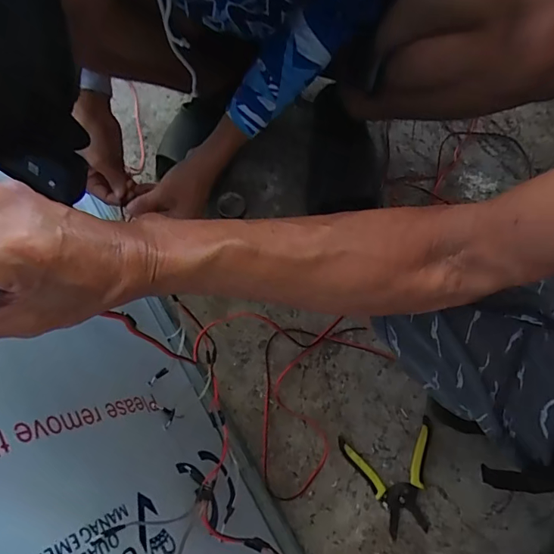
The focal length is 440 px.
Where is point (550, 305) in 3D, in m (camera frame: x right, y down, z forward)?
(0.243, 0.025, 0.382)

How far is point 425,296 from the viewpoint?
32.3 centimetres

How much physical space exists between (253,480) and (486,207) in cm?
50.3

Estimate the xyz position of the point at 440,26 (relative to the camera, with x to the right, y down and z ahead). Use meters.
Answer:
(0.163, -0.250, 0.446)

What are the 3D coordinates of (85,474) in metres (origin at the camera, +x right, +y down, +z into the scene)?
(-0.173, 0.179, 0.402)

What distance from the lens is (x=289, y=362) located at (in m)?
0.695

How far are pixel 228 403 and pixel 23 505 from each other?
1.193ft

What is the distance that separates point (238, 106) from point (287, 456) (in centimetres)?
49.1

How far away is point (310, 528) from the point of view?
0.622 m

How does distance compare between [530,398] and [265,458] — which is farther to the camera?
[265,458]

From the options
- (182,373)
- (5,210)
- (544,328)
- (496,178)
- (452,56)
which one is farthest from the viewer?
(496,178)

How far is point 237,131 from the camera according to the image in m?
0.546

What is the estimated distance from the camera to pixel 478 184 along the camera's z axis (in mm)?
777

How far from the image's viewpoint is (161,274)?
268 millimetres

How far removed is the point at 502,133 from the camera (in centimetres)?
80.6

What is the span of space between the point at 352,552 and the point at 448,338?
0.408 m

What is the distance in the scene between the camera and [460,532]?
61.8cm

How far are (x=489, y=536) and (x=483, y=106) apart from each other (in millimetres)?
585

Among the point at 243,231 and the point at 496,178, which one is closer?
the point at 243,231

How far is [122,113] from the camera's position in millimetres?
833

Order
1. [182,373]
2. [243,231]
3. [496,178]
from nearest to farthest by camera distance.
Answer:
[243,231], [182,373], [496,178]

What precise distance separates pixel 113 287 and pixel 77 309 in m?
0.022
